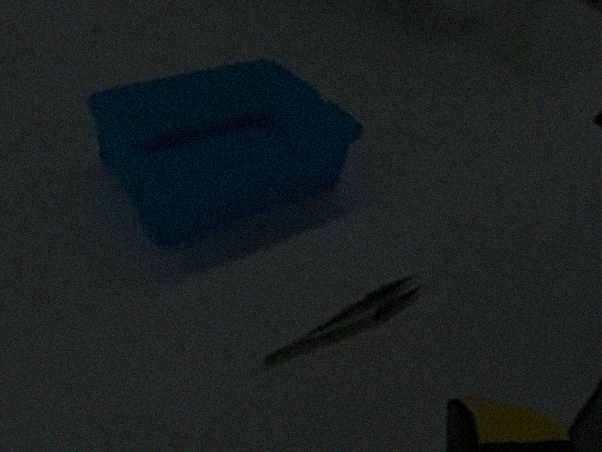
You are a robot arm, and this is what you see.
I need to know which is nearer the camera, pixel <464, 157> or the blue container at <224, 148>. The blue container at <224, 148>.
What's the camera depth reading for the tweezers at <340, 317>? 0.293 m.
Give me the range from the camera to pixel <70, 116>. 0.378 m.
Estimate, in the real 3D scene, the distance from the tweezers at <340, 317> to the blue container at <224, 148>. 0.170 m.
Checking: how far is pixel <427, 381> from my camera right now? 0.274 m.
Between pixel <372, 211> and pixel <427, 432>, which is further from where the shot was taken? Pixel <372, 211>.
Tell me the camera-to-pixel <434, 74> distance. 0.579 m.
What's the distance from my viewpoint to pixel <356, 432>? 0.243 m.
